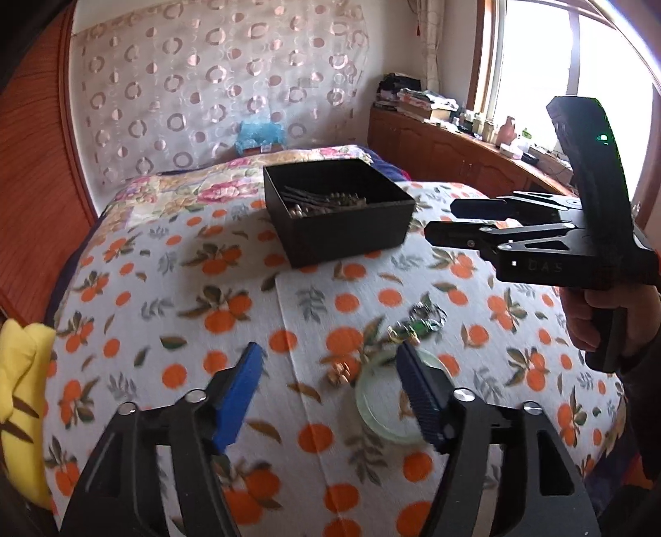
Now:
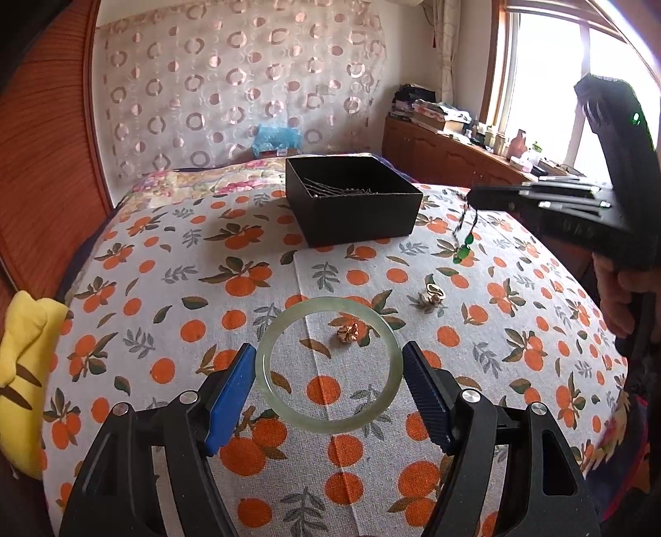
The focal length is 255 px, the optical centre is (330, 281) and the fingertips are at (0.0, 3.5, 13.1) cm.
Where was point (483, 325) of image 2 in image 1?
[484, 348]
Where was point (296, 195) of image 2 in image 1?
[276, 209]
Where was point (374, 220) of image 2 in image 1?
[362, 234]
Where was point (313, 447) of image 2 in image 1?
[308, 496]
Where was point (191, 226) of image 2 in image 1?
[167, 249]
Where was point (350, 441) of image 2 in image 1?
[346, 489]
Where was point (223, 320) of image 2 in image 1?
[204, 363]
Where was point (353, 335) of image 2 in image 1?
[344, 376]
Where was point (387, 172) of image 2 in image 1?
[374, 175]
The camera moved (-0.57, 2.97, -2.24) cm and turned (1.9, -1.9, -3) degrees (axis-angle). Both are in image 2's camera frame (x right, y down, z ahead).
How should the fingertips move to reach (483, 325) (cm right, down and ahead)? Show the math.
In image 1: (484, 348)
Lens distortion: too large to triangulate
Depth by eye ≈ 20.0 cm
Right of the camera ≈ 14.0 cm
Down from the camera ≈ 4.1 cm
From the fingertips = (right, down, depth) - fingertips = (14.0, 4.1, 20.0) - (0.0, 3.5, 13.1) = (14.0, 0.6, 6.9) cm
Between the fingers? no
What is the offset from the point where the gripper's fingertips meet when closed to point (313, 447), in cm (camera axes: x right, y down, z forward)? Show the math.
In image 1: (308, 496)
Lens distortion: too large to triangulate
Depth by eye ≈ 12.5 cm
Right of the camera ≈ -1.0 cm
Down from the camera ≈ 9.7 cm
From the fingertips = (right, down, depth) - fingertips = (-1.0, 9.7, 12.5) - (0.0, 3.5, 13.1) = (-1.0, 6.2, -0.6) cm
Between the fingers? no
